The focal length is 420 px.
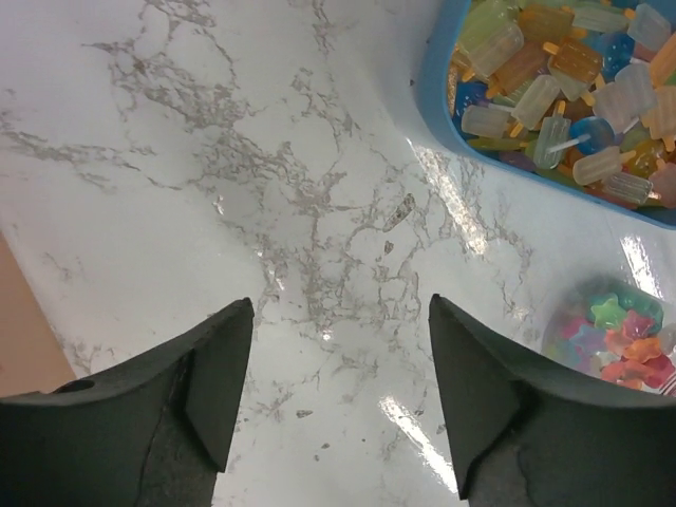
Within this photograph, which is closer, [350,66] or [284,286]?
[350,66]

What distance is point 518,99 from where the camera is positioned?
21.4cm

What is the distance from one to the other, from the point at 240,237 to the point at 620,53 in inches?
8.87

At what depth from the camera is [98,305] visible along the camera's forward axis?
0.232 metres

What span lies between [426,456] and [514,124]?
0.242m

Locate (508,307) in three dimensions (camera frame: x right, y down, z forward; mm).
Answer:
(111, 35, 278)

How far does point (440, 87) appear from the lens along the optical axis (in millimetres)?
183

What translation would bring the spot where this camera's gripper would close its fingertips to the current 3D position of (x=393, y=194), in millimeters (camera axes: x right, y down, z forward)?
(30, -53, 90)

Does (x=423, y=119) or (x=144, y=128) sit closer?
(x=144, y=128)

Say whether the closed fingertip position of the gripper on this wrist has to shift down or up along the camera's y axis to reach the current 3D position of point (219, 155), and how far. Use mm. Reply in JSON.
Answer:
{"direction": "up", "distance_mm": 71}

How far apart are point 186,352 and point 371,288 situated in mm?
173

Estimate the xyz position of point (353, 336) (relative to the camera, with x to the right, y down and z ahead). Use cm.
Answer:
(0.6, 5.2, 26.6)

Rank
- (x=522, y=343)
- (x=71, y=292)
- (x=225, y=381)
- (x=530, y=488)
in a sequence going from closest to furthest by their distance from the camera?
(x=530, y=488) < (x=225, y=381) < (x=71, y=292) < (x=522, y=343)

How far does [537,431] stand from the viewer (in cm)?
6.6

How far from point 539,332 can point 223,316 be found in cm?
24.4

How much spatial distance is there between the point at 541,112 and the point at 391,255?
11.2 centimetres

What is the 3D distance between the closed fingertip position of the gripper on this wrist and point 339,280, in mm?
102

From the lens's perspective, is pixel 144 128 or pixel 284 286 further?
pixel 284 286

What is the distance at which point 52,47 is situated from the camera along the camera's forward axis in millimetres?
189

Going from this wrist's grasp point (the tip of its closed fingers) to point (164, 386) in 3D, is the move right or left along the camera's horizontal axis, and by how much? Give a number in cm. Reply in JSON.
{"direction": "left", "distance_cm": 3.1}

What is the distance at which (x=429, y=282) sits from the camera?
0.262m

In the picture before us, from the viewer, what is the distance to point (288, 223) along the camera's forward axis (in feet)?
0.769

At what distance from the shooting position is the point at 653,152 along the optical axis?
9.16 inches

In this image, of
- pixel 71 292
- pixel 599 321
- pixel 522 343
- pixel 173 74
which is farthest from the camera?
pixel 522 343

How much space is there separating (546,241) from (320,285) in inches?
5.82

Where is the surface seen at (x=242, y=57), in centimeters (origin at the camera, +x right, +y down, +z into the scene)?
(-5.0, -9.8, 20.3)

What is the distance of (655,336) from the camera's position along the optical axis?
27.2 cm
